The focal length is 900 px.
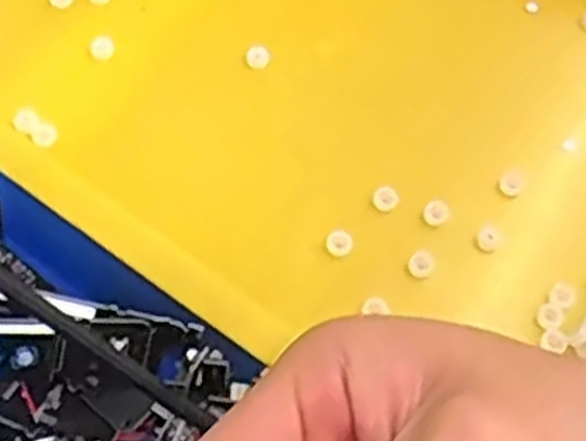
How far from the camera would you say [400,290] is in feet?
1.029

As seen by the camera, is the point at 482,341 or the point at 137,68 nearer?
the point at 482,341

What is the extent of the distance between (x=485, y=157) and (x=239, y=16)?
0.115 metres

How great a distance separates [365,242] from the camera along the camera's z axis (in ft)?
1.050

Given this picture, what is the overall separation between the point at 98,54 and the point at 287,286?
0.388 ft

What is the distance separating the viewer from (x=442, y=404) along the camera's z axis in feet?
0.594

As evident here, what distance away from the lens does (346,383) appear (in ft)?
0.628

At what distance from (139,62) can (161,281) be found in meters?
0.111

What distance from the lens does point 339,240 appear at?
12.51 inches

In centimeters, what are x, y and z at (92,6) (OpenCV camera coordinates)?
(-8.1, -8.6, 35.7)

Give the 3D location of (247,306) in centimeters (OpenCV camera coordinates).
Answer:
(-1.4, 2.6, 27.7)

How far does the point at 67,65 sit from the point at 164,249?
0.103 meters

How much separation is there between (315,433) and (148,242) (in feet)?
0.364

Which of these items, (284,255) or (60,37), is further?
(60,37)

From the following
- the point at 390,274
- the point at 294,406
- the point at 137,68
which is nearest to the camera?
the point at 294,406

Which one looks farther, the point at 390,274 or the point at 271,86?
the point at 271,86

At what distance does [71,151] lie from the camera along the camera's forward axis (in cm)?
32.7

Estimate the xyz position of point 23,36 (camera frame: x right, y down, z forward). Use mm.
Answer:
(-106, -72, 348)

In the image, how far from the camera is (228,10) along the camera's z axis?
36.8 centimetres

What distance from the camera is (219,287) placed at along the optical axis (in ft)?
0.908

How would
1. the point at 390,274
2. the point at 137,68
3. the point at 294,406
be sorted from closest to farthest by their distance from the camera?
the point at 294,406 → the point at 390,274 → the point at 137,68

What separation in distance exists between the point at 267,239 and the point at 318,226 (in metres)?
0.019

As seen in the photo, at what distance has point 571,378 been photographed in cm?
20.4
